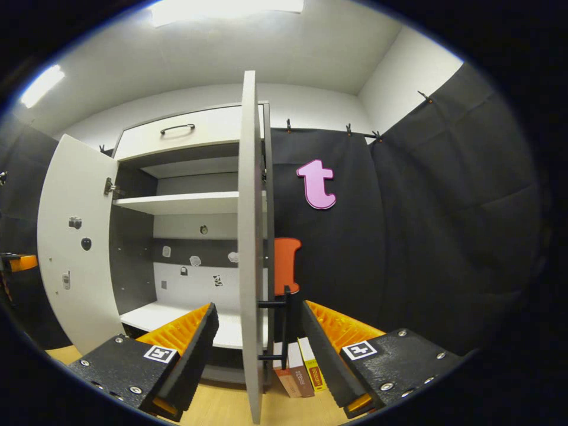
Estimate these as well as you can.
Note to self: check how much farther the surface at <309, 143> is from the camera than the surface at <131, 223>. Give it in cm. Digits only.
44.0
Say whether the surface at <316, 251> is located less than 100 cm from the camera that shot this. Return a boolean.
true
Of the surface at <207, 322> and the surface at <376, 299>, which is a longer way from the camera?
surface at <376, 299>
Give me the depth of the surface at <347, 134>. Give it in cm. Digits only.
100.4
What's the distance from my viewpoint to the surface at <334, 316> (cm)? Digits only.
10.5
